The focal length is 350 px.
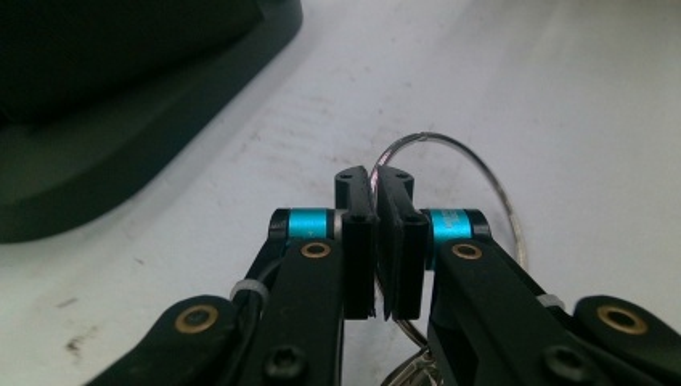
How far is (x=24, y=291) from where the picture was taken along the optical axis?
0.539 ft

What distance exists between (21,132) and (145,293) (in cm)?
17.0

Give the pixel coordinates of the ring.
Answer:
[485,172]

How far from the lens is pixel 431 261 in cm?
8.5

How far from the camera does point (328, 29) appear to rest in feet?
0.933

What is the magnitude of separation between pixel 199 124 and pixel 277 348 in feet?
0.648

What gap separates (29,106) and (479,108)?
11.49 inches

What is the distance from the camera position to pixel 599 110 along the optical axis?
20.8 centimetres

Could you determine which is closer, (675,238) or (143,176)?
(675,238)

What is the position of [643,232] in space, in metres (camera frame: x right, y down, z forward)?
(0.140, 0.018, 0.160)

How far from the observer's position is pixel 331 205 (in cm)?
18.1

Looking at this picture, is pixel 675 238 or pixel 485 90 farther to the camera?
pixel 485 90

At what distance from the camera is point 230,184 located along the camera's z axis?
19.5 cm

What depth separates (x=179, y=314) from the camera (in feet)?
0.193

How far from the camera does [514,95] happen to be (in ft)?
0.726

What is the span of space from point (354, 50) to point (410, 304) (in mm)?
222

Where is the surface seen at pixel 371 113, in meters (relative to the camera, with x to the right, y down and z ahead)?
(0.020, -0.050, 0.221)

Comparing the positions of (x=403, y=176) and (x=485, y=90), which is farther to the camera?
(x=485, y=90)
